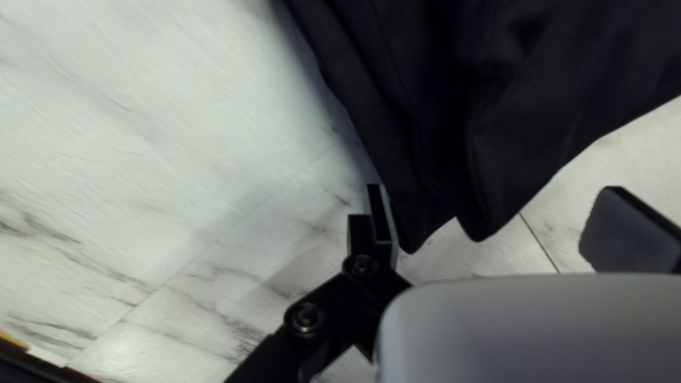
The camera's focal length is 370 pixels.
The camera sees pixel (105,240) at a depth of one hundred ninety-seven millimetres.
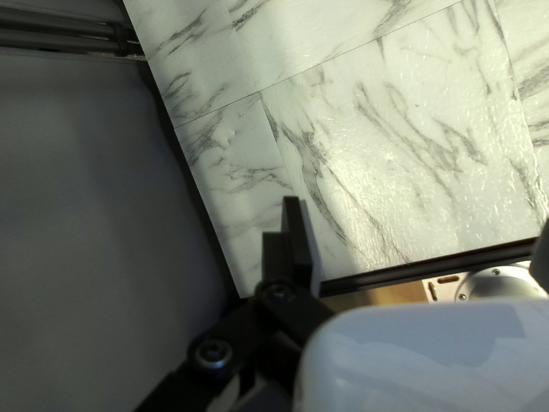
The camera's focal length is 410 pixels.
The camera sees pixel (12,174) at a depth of four hundred twenty-three millimetres.
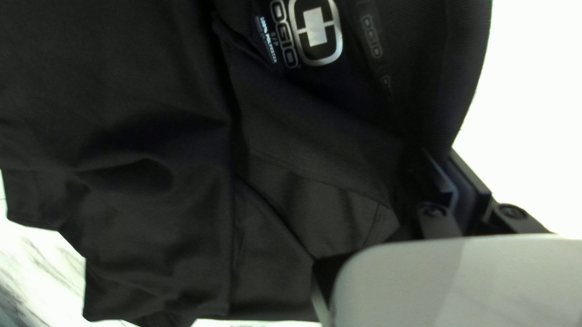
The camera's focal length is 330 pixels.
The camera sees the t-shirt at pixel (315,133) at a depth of one hundred sixty-six millimetres.
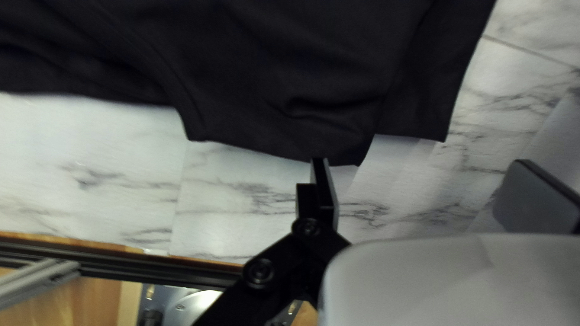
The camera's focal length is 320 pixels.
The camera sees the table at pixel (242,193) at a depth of two hundred ninety-seven millimetres.
